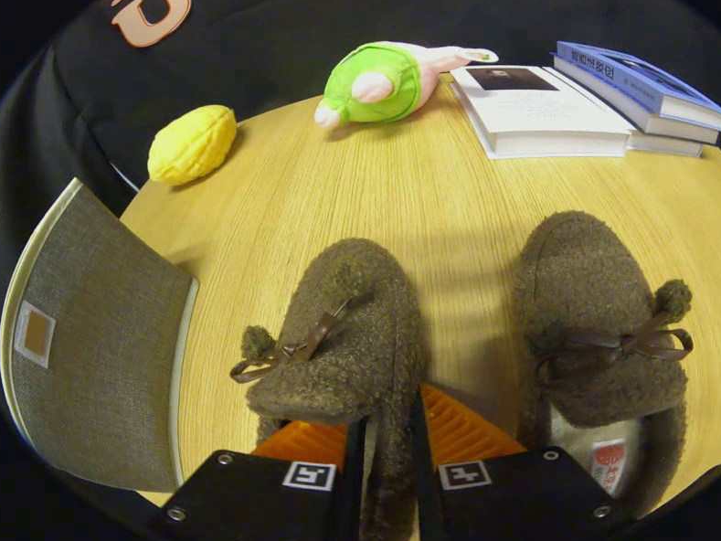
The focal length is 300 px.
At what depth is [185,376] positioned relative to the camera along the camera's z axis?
0.226 m

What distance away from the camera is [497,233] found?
208 mm

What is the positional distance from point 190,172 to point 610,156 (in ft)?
1.860

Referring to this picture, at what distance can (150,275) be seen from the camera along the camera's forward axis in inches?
8.63

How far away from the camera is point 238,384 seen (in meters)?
0.207

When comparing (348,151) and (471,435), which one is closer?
(471,435)

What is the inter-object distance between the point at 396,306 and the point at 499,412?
95mm

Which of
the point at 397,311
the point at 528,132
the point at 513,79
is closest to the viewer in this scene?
the point at 397,311

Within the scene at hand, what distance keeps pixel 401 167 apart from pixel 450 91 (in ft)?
0.754

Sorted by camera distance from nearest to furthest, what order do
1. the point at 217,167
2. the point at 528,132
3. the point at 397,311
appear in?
1. the point at 397,311
2. the point at 528,132
3. the point at 217,167

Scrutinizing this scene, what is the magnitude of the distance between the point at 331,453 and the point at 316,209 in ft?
0.830

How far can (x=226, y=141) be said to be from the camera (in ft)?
1.384

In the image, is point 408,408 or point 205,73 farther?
point 205,73

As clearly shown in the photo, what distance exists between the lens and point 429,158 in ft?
0.930

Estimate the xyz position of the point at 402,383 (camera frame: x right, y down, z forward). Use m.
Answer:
(0.018, 0.058, 0.125)

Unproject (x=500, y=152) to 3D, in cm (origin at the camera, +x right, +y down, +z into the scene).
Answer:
(13.0, -12.9, 24.1)

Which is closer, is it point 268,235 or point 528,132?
point 528,132

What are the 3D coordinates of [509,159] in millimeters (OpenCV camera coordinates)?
(143, -125, 247)

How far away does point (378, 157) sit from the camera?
0.310 m

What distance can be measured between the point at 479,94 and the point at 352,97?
0.148 metres

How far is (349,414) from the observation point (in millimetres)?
101

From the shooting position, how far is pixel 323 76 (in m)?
0.519

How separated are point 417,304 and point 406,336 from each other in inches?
2.33
